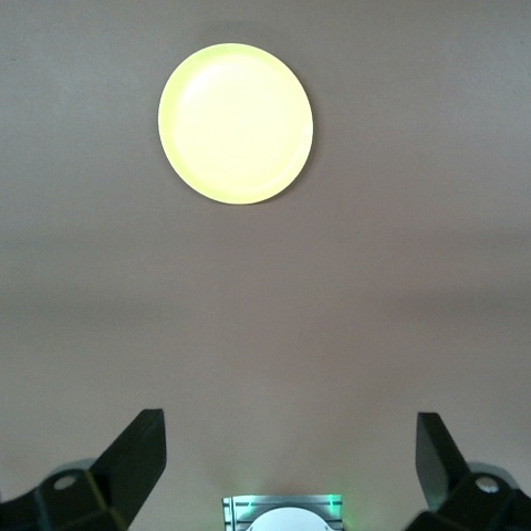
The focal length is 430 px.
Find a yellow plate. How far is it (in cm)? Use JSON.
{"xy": [236, 121], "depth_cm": 52.4}
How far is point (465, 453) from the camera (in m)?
0.676
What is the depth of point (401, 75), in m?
0.518
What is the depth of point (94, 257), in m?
0.571
